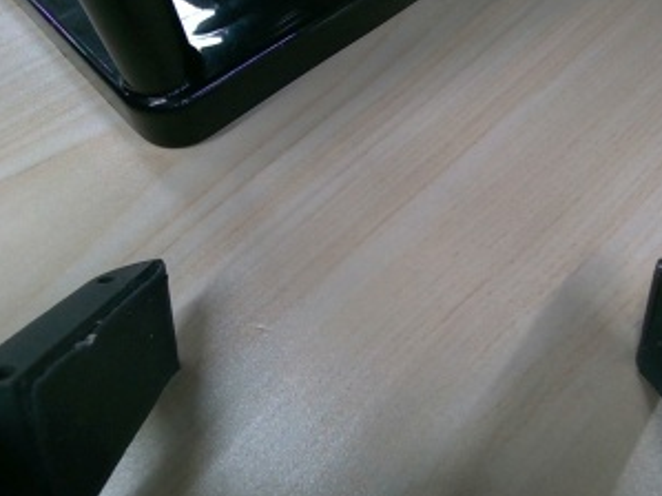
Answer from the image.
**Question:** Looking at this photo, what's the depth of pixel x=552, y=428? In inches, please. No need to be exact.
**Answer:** 4 in

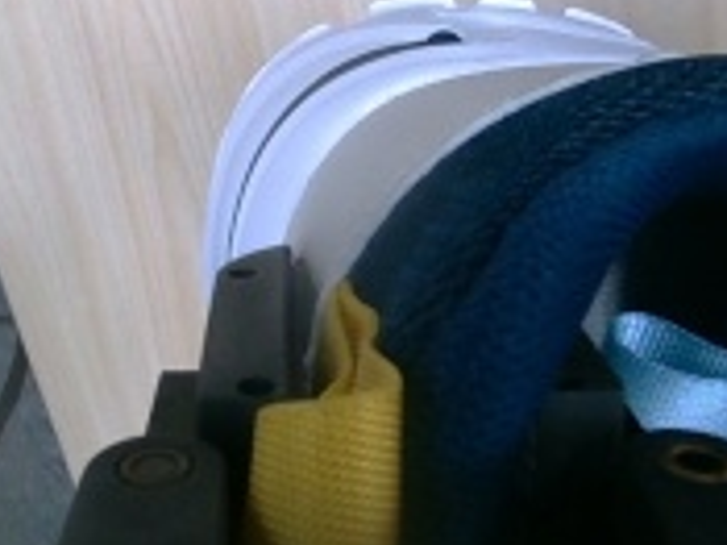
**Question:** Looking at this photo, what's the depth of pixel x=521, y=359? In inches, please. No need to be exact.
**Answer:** 3 in

